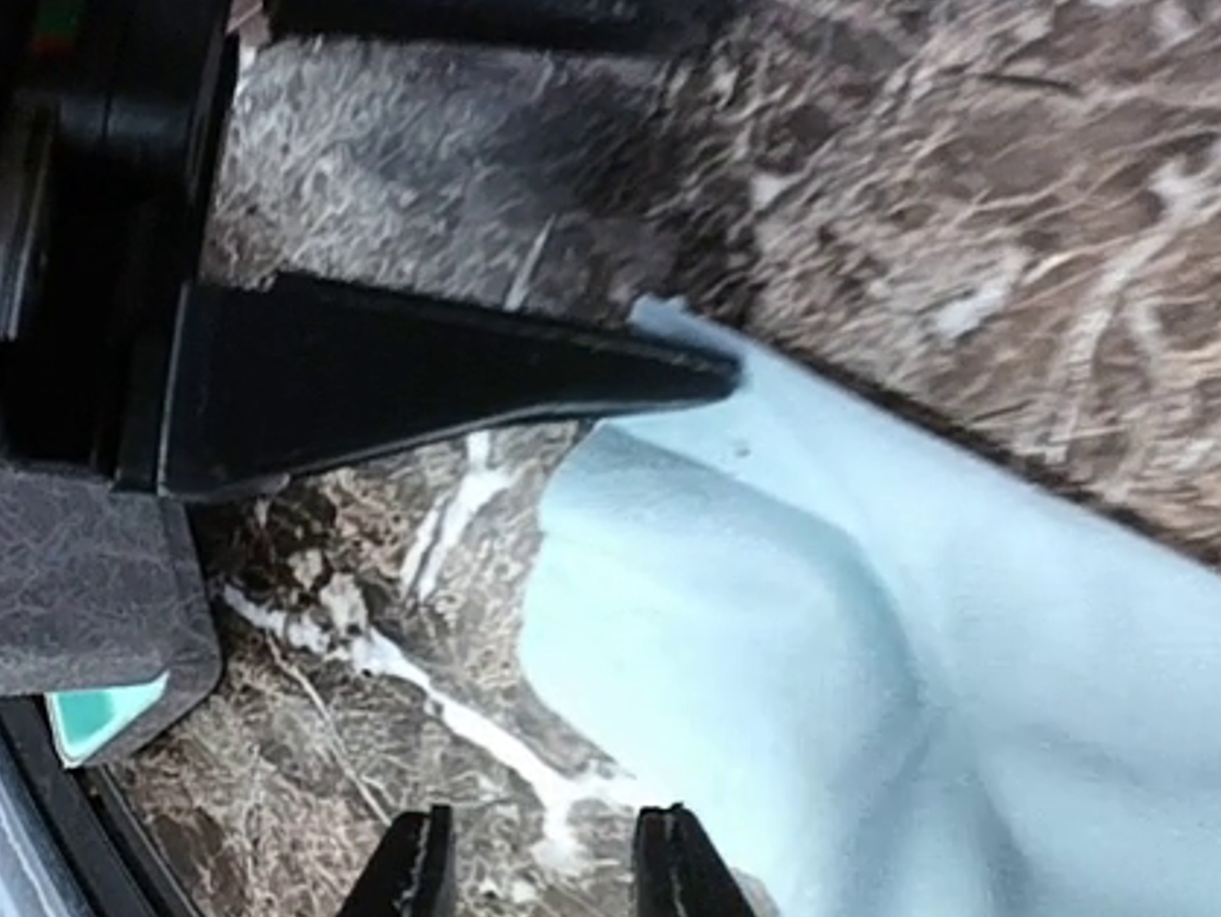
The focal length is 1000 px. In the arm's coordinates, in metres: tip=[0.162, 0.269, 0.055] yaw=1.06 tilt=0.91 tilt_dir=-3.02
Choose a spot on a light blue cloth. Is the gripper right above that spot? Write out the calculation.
Light blue cloth: pixel (1050, 787)
Going straight down, the gripper lands at: (756, 774)
Error right in the picture ≈ 0.043 m
Error up in the picture ≈ -0.001 m
Picture right, in the arm's axes = (cos(yaw), sin(yaw)) = (cos(1.06), sin(1.06)) = (0.489, 0.872)
Picture up, in the arm's axes = (-sin(yaw), cos(yaw)) = (-0.872, 0.489)
Move = error right × picture right + error up × picture up = 0.043 × (0.489, 0.872) + (-0.001) × (-0.872, 0.489) = (0.022, 0.037) m
Target = tip + move = (0.162, 0.269) + (0.022, 0.037) = (0.184, 0.306) m
Distance to move = √(0.022² + 0.037²) = 0.043 m
Lined up (within 0.02 m)? 0.043 ≥ 0.02, so no
